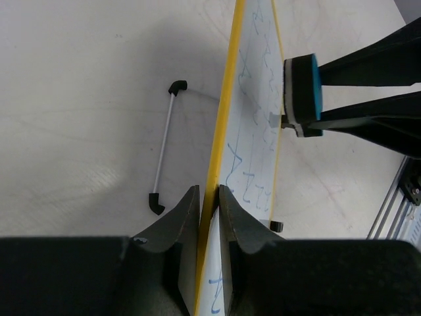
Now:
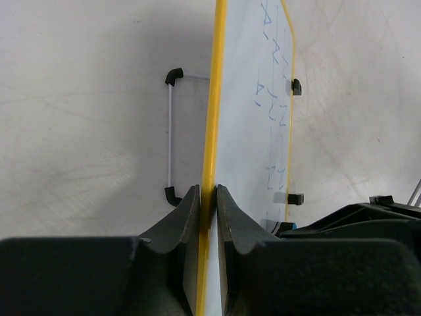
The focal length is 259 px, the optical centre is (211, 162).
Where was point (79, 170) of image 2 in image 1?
[59, 191]
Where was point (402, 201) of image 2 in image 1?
[375, 208]
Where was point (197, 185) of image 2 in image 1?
on the gripper
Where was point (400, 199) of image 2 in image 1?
[373, 206]
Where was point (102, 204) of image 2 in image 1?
[85, 226]
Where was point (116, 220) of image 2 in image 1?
hidden
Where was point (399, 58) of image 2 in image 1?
hidden
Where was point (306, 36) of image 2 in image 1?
[285, 52]
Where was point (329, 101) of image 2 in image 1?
hidden
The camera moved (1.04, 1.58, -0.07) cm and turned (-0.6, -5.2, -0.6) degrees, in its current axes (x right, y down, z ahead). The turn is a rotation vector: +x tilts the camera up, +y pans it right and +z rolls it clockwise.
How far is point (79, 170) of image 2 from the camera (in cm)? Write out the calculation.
Same point in image 1: (59, 191)
Lens distortion: small
Without the rotation = (59, 191) rotated by (0.6, 5.2, 0.6) degrees = (89, 186)
Shift in y = 186 - 170 = 16 px
Pixels from centre = 186 - 162 = 24 px
Depth = (focal length · move down - pixels from centre · move ahead) / shift = (259 · 1.58 - 24 · (-0.07)) / 16 = (409.22 - (-1.68)) / 16 = 410.9 / 16 = 25.7 cm
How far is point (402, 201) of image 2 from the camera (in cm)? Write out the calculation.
Same point in image 1: (375, 208)
Lens distortion: small
Without the rotation = (375, 208) rotated by (0.6, 5.2, 0.6) degrees = (409, 210)
Shift in y = 210 - 201 = 9 px, too small to triangulate
Depth by eye ≈ 44.1 cm
